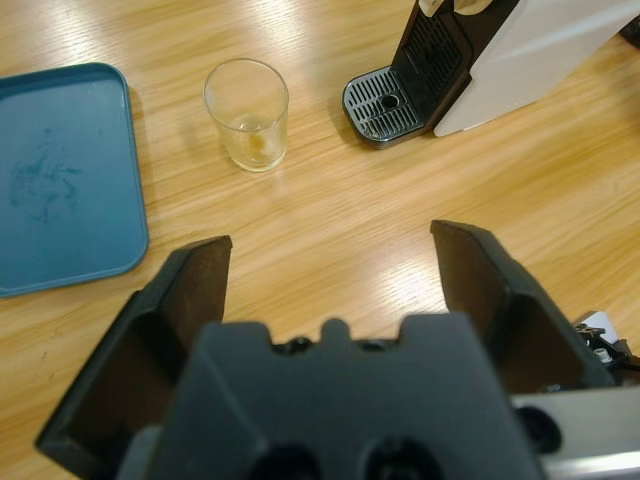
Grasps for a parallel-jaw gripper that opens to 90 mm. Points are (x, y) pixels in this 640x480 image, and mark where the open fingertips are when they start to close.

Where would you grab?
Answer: [[200, 114], [295, 102]]

